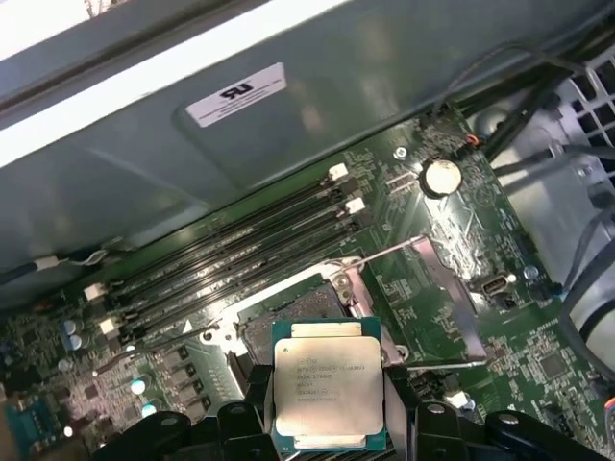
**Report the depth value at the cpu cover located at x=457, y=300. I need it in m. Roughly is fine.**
The depth is 0.22 meters.

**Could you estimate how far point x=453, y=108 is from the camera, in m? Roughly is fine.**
Close to 0.22 meters.

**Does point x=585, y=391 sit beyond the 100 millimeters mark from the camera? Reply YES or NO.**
YES

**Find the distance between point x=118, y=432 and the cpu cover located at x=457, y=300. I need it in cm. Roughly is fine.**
Somewhere around 21 centimeters.

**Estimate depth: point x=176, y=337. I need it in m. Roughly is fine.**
Point x=176, y=337 sits about 0.20 meters away.

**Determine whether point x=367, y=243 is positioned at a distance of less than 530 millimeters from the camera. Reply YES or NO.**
YES

